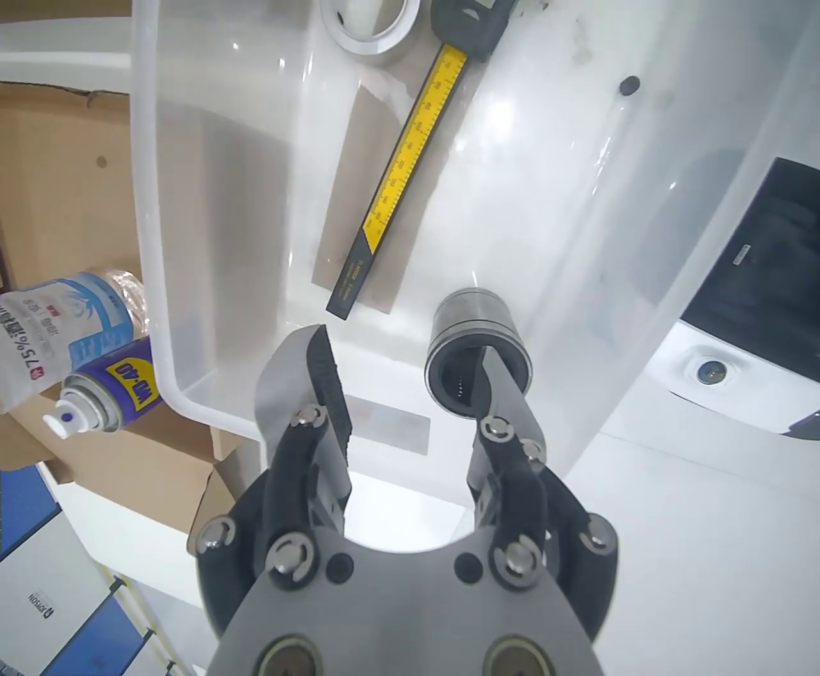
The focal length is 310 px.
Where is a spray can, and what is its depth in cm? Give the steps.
Location: (115, 390)
Endpoints: (88, 362), (120, 429)
Size in pixels = √((120 - 88)² + (429 - 362)²) = 74 px
Real size ≈ 4.3 cm
Distance from the camera = focal length × real size / size in pixels = 310 × 4.3 / 74 = 18.0 cm
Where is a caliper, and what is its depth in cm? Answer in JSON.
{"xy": [411, 147], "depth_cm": 16.2}
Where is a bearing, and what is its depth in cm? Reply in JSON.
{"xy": [469, 320], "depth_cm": 14.8}
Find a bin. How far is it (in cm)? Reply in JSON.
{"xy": [145, 191], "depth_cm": 10.7}
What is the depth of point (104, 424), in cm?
16.9
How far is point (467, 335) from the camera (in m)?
0.14
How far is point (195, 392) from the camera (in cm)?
15.7
